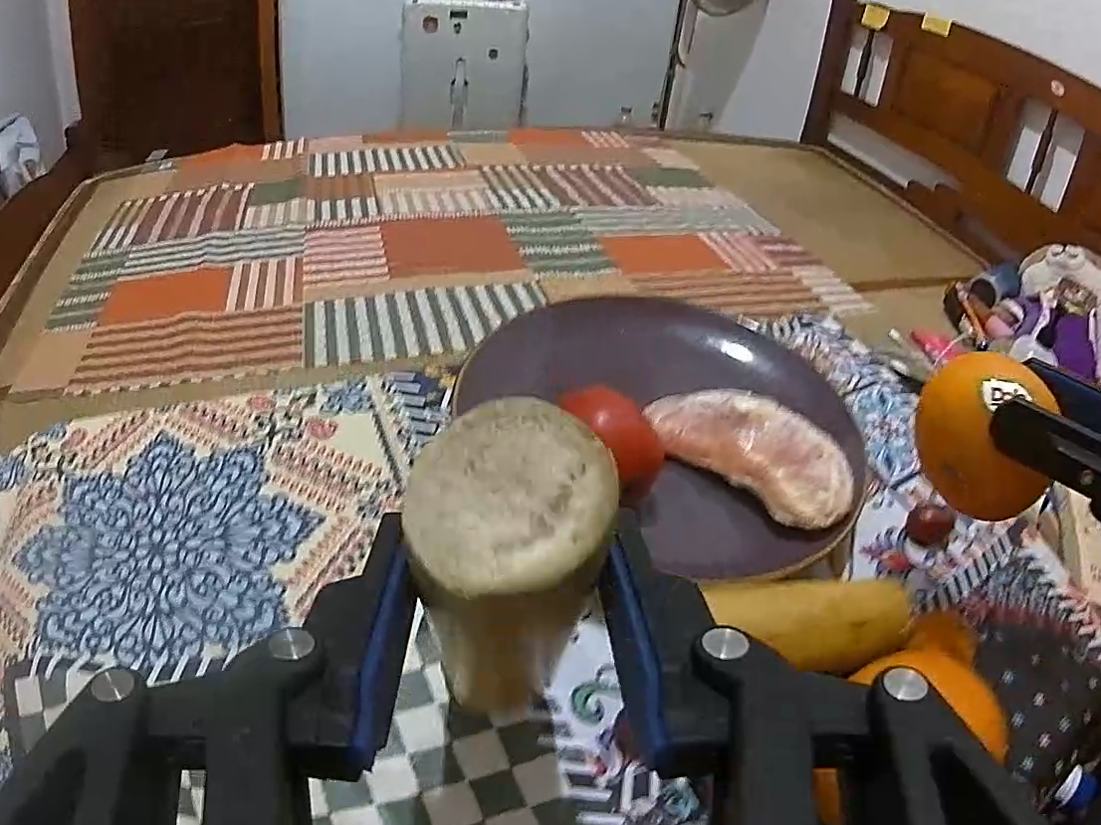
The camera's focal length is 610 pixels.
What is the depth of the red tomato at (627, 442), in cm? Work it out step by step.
True size ≈ 4.3 cm
Endpoints: (585, 388), (653, 476)
Size in pixels = √((653 − 585)² + (476 − 388)²) = 111 px
Distance from the camera = focal length × true size / size in pixels = 610 × 4.3 / 111 = 23.6 cm
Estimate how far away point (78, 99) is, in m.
1.970
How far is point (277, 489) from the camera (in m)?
0.255
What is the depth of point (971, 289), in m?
0.867
